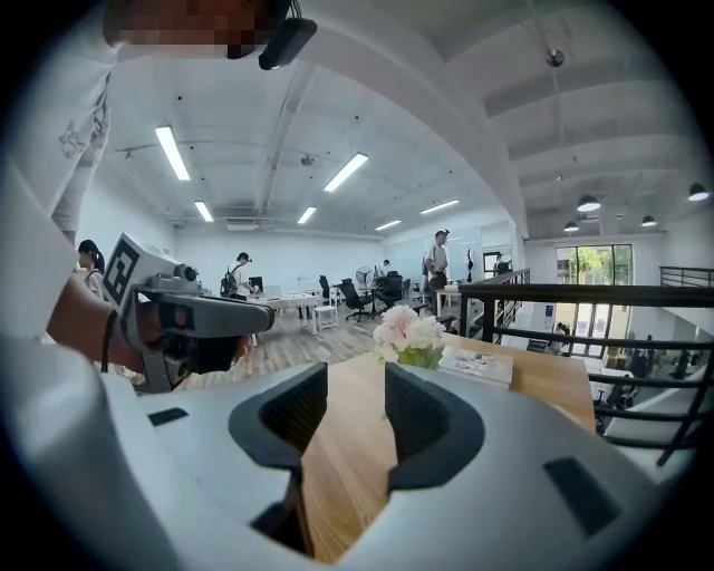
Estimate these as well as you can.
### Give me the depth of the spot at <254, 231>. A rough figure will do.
About 4.8 m.

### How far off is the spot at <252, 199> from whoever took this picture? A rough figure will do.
About 3.9 m.

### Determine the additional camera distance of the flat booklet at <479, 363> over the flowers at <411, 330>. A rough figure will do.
About 0.2 m.

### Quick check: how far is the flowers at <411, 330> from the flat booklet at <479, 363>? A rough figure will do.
About 0.4 m.

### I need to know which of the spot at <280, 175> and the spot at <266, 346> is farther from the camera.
The spot at <280, 175>.

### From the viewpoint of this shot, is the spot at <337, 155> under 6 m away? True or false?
True.

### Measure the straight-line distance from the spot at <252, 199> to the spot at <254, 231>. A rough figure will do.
About 1.2 m.

